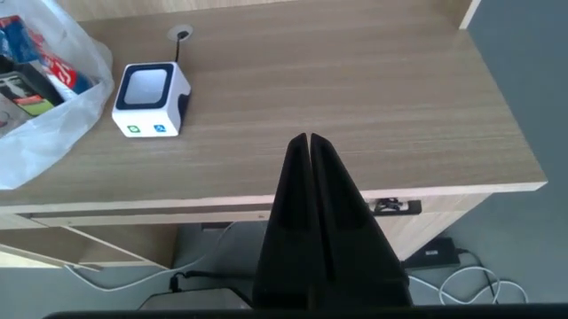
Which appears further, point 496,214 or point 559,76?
point 559,76

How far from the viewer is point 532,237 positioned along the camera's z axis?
102.2cm

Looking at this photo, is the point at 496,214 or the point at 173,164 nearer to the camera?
the point at 173,164

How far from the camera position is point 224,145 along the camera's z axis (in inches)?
18.63

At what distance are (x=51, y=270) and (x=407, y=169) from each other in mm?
1305

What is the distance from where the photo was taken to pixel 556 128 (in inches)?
49.31

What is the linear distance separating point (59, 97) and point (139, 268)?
2.456ft

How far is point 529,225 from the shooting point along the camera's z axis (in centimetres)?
104.6

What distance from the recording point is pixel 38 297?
103.6 cm

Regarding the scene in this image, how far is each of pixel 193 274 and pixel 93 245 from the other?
0.382 m

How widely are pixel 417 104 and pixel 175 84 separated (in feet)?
1.338

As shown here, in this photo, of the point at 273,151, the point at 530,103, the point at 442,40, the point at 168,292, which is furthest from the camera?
the point at 530,103

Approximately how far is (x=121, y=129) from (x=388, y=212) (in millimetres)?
484

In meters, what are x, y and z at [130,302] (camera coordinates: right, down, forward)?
(-0.528, 0.501, 1.002)

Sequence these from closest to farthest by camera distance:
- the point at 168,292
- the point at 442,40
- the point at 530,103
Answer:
the point at 442,40 → the point at 168,292 → the point at 530,103

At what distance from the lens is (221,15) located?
664 mm

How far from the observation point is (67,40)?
0.567 metres

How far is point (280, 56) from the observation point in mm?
576

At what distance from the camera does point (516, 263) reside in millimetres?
979

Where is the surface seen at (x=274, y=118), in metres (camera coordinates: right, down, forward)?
(-0.014, -0.070, 0.496)

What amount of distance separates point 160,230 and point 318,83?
799 mm

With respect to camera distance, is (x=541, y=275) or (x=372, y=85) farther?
(x=541, y=275)

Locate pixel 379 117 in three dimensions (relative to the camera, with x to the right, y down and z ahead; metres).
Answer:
(0.160, -0.069, 0.480)
